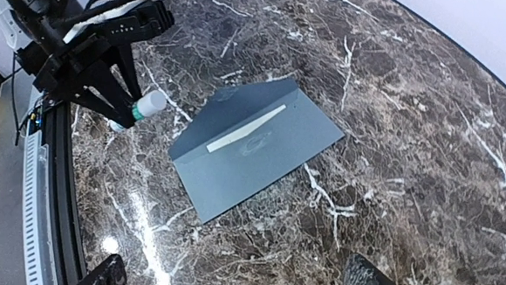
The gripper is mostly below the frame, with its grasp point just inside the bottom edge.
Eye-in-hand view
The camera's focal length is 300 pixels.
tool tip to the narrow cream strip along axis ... 31.7cm.
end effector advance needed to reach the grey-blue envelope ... 29.0cm.
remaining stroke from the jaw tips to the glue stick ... 19.5cm.
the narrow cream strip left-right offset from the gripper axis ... Right: 1.7cm.
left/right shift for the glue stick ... Left: 8.7cm.
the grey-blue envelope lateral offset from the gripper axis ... Right: 3.3cm.
